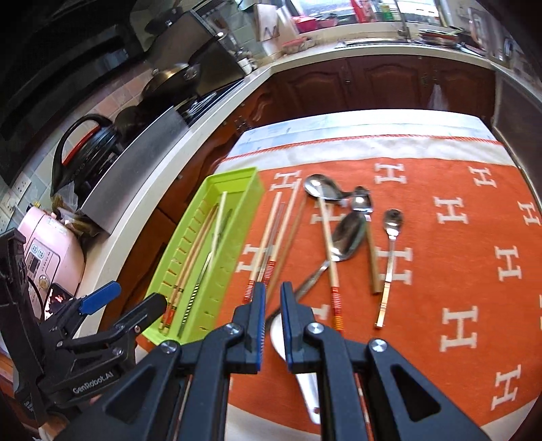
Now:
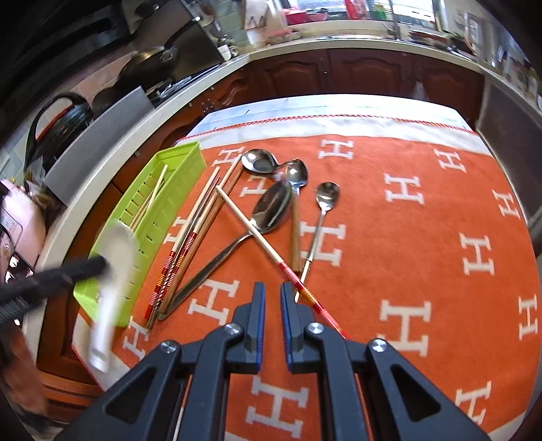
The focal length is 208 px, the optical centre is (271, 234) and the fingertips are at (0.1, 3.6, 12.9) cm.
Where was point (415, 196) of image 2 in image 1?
[460, 217]
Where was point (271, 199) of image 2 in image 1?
[348, 228]
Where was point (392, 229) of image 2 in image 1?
[446, 249]
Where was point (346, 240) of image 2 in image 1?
[413, 261]
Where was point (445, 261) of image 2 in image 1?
[486, 271]
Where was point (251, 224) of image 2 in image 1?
[331, 251]
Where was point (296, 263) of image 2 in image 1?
[377, 284]
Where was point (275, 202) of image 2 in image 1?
[352, 231]
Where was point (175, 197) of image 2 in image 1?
[242, 225]
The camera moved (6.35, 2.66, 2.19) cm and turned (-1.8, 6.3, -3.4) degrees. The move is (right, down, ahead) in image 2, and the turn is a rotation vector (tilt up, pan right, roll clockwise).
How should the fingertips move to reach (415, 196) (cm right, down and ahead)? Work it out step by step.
Match in image 1: (460, 217)
Lens distortion: too large to triangulate
Depth by eye ≈ 18.6 cm
Right of the camera ≈ 15.9 cm
Down from the camera ≈ -4.1 cm
Offset = (right, down, depth) − fingertips = (15.9, -4.1, 18.6) − (0.1, 3.6, 12.9) = (15.8, -7.7, 5.7) cm
Would the fingertips close on that exact spot? no
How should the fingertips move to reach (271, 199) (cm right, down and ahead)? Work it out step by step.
Match in image 1: (348, 228)
Lens distortion: too large to triangulate
Depth by eye ≈ 21.4 cm
Right of the camera = (x − centre x) × depth / focal length = (271 − 271) × 21.4 / 208 = 0.0 cm
Down from the camera = (y − centre y) × depth / focal length = (199 − 234) × 21.4 / 208 = -3.6 cm
Offset = (right, down, depth) − fingertips = (0.0, -3.6, 21.4) − (0.1, 3.6, 12.9) = (-0.1, -7.2, 8.5) cm
Would the fingertips close on that exact spot? no
